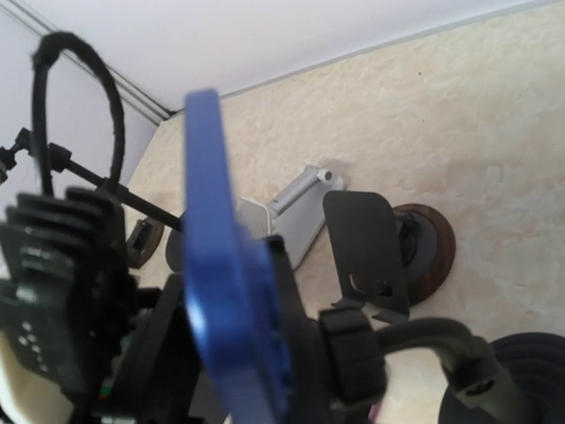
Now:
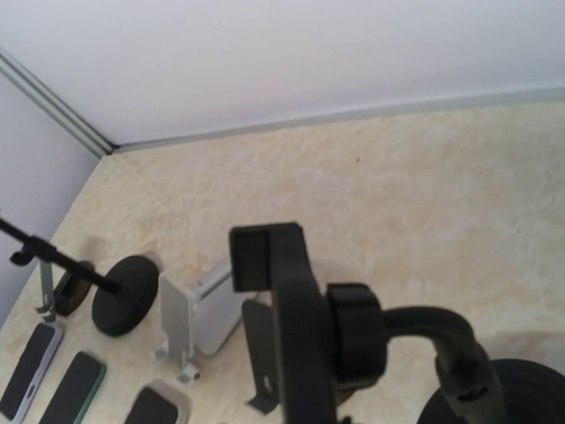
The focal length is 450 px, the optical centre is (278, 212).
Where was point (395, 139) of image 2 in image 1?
[454, 48]
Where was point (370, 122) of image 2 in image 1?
[427, 39]
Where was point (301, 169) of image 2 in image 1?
[363, 91]
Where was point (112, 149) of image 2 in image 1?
[169, 116]
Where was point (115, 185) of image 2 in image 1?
[176, 144]
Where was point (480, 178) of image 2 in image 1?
[544, 68]
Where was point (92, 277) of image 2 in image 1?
[165, 218]
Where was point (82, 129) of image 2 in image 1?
[139, 98]
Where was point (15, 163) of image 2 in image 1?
[76, 135]
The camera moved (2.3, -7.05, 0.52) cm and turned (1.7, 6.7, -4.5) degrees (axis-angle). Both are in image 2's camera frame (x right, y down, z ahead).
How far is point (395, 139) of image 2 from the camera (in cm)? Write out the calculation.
Same point in image 1: (454, 48)
Lens distortion: too large to triangulate
Estimated depth ≈ 46.7 cm
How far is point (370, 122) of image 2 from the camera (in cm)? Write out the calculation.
Same point in image 1: (427, 39)
Lens distortion: too large to triangulate
Estimated depth ≈ 50.5 cm
